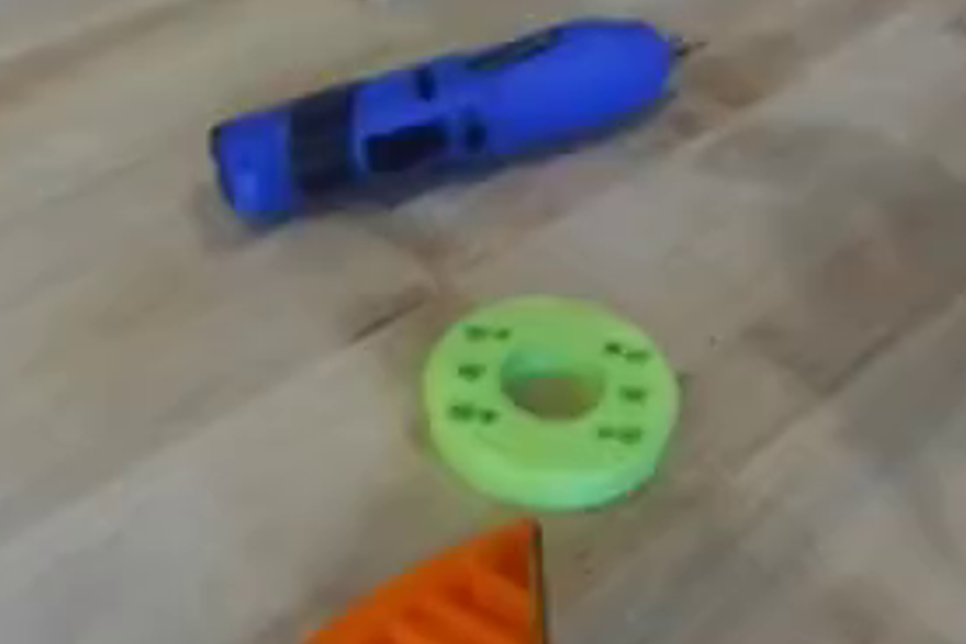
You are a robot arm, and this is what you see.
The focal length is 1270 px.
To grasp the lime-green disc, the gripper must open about 9 cm.
